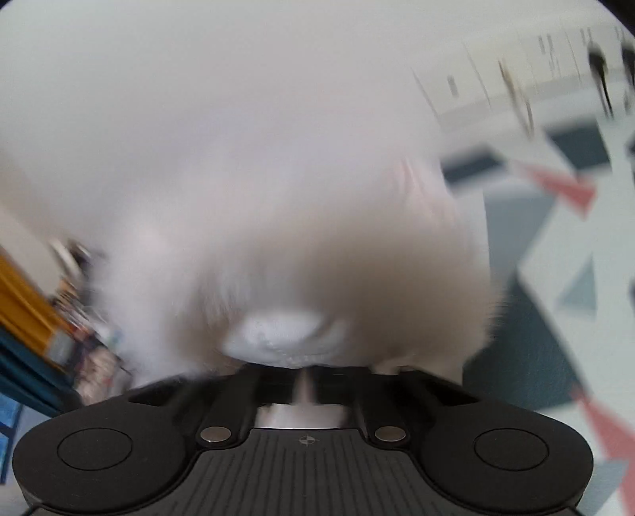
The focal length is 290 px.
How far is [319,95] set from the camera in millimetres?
392

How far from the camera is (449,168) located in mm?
399

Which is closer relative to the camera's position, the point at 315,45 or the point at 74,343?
the point at 315,45

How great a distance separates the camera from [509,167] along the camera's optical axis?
321 mm

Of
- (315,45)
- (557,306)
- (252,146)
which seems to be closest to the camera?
(557,306)

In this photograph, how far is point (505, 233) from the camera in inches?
10.94

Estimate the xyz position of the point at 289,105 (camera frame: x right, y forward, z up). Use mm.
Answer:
(-23, 412, 269)

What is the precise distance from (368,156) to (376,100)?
102 millimetres

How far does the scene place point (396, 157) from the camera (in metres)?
0.448

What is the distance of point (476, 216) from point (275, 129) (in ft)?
1.092

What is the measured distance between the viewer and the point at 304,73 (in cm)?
36.6

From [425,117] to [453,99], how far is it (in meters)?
0.054

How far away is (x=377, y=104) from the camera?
0.385m

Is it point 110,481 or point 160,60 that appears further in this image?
point 160,60

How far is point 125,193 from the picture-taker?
59.4cm

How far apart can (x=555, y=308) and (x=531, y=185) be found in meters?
0.178

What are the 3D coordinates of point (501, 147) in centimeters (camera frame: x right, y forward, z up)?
(29.9, 35.2, 20.0)
